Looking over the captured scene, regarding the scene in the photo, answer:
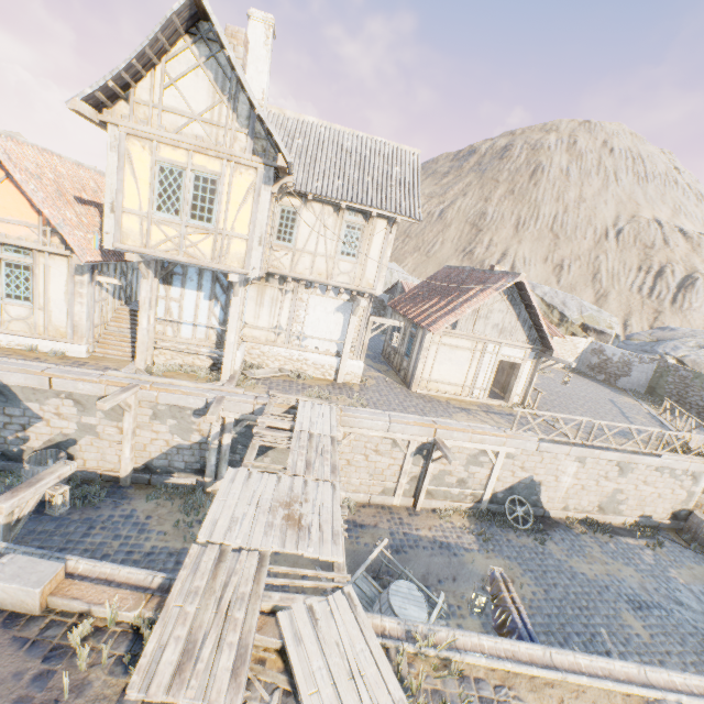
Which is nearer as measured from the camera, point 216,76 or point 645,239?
point 216,76

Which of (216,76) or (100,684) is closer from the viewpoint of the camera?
(100,684)

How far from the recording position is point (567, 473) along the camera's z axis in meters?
14.2

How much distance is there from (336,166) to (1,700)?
14605mm

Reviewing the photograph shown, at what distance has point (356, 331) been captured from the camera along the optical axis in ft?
49.5

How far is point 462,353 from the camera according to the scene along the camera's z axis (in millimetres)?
15992

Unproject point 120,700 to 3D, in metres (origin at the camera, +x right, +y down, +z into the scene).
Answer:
(-2.50, 3.76, 3.80)

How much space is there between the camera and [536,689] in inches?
190

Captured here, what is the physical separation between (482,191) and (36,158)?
76.8m

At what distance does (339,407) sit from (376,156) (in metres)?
9.98

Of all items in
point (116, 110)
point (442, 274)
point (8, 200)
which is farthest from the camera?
point (442, 274)

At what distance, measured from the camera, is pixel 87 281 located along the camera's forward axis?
37.6 feet

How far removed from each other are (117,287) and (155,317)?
10.1ft

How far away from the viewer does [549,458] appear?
13867mm

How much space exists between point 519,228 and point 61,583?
71876 millimetres

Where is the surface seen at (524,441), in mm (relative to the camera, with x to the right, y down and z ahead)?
(6514, 3393, 13320)

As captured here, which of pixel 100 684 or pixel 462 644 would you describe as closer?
pixel 100 684

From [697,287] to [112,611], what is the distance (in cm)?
6675

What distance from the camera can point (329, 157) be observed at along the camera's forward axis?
44.0 feet

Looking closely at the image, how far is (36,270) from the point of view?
1109 cm

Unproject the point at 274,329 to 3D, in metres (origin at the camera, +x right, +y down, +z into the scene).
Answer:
(-3.19, -0.93, 14.50)

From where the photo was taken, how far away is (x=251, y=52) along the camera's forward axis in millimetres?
12242

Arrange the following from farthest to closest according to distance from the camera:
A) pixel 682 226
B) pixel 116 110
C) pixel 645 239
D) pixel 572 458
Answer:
pixel 682 226 > pixel 645 239 > pixel 572 458 > pixel 116 110
